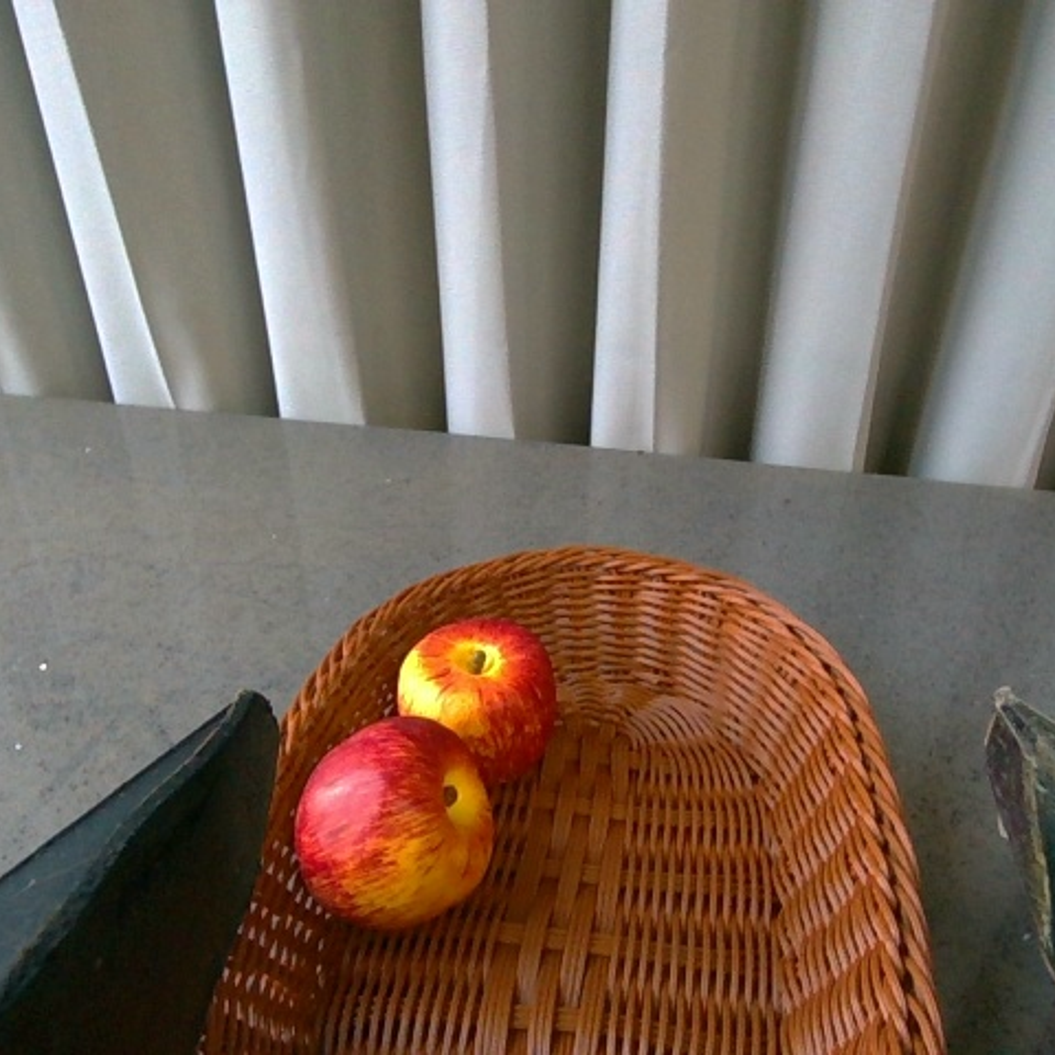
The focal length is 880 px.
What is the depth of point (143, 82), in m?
0.619
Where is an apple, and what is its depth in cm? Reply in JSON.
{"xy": [396, 829], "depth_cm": 29.0}
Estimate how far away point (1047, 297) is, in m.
0.587
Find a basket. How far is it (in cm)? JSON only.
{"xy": [700, 889], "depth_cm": 34.1}
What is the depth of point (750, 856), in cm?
35.6
